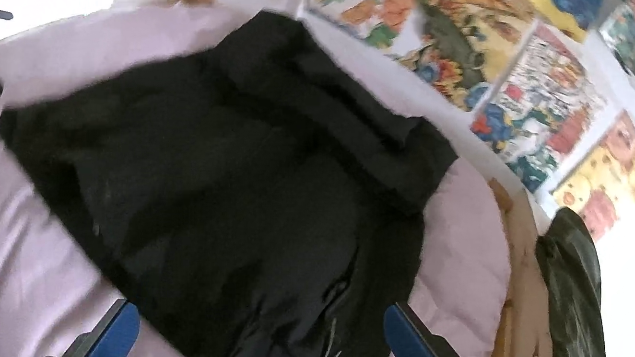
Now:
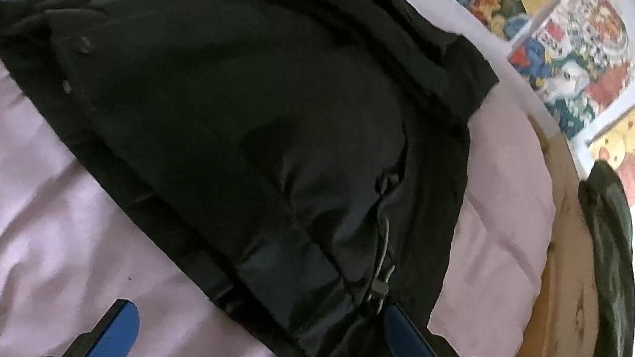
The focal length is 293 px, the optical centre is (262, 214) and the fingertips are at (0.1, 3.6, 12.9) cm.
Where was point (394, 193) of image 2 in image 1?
[341, 297]
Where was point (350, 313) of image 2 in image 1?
out of view
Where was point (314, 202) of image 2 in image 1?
[275, 319]
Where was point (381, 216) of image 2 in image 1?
[329, 318]
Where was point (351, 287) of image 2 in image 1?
out of view
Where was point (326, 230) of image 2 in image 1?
[284, 336]
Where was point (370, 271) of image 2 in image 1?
out of view
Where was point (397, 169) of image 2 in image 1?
[345, 277]
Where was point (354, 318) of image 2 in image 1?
out of view
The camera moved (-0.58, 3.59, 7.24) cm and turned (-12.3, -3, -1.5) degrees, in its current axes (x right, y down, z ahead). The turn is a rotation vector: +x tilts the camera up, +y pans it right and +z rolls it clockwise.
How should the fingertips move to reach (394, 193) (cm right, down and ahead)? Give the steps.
In image 1: (341, 297)
Lens distortion: too large to triangulate
Estimated depth ≈ 17.7 cm
Right of the camera ≈ 8.6 cm
Down from the camera ≈ -1.3 cm
From the fingertips = (right, down, depth) - fingertips = (8.6, -1.3, 17.7) - (0.1, 3.6, 12.9) = (8.5, -4.9, 4.8) cm
Between the fingers? no
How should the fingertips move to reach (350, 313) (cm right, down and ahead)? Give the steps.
In image 1: out of view, so can't triangulate
Estimated depth ≈ 13.5 cm
Right of the camera ≈ 4.4 cm
Down from the camera ≈ 4.9 cm
From the fingertips = (right, down, depth) - fingertips = (4.4, 4.9, 13.5) - (0.1, 3.6, 12.9) = (4.3, 1.3, 0.6) cm
Between the fingers? maybe
